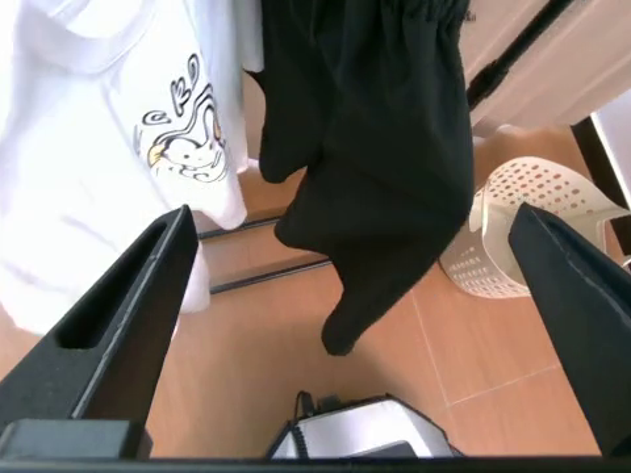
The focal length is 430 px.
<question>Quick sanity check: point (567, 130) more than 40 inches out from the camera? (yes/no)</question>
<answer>Yes.</answer>
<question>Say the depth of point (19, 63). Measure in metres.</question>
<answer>0.234 metres, roughly.</answer>
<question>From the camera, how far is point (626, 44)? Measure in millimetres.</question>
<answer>1038 millimetres or so.</answer>
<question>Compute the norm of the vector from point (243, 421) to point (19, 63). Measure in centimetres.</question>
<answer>Close to 113.5 centimetres.</answer>
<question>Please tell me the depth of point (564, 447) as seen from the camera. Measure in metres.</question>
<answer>Its depth is about 1.287 metres.</answer>
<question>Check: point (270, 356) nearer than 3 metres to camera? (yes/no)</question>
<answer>Yes.</answer>
